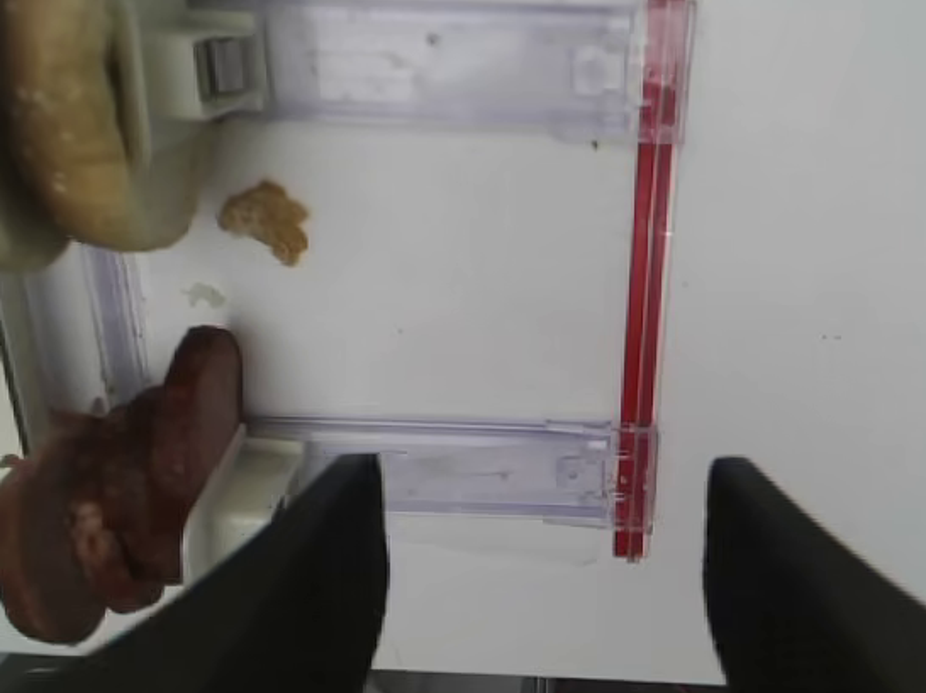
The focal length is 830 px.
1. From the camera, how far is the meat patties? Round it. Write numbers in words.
Twenty-two centimetres
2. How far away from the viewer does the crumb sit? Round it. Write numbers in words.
Twenty-five centimetres
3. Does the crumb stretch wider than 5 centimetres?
Nope
